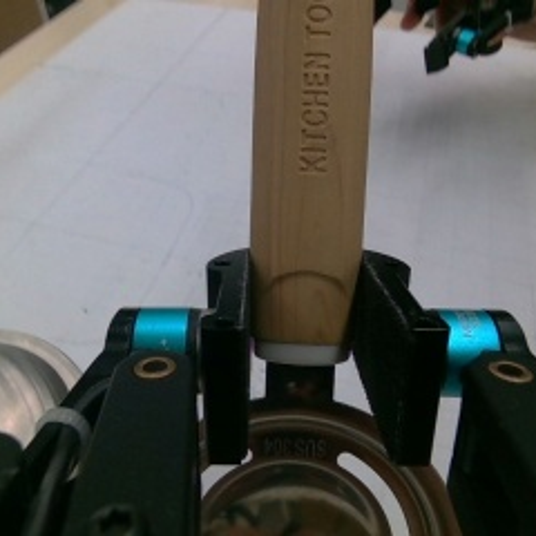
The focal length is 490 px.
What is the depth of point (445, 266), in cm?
30.9
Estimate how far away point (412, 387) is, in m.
0.071
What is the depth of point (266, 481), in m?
0.097
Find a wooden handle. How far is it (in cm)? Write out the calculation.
Pixel: (313, 32)
Opposite edges: (254, 179), (363, 183)
Span in the image = √((363 − 254)² + (183 − 179)²) = 109 px
Physical span ≈ 2.0 cm
Depth = focal length × physical span ÷ span in the image = 490 × 2.0 ÷ 109 = 9.0 cm
